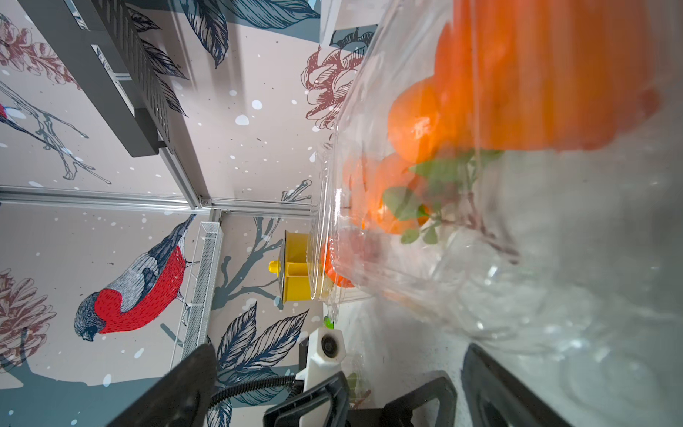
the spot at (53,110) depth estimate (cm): 52.9
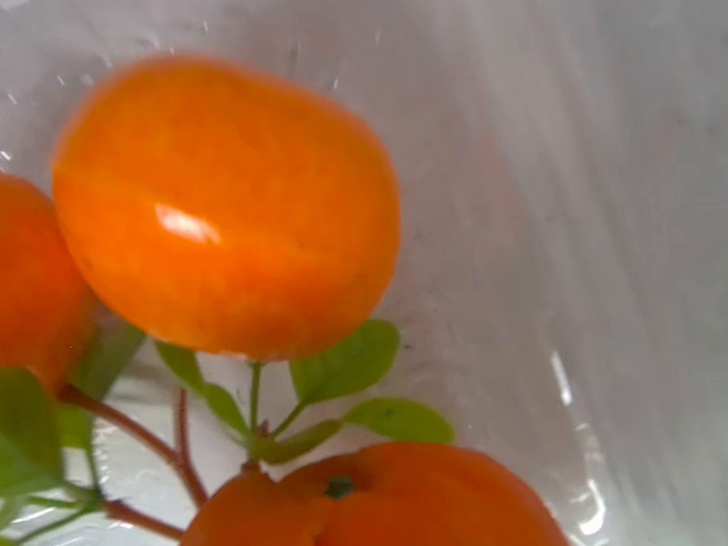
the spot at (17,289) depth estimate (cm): 9.7
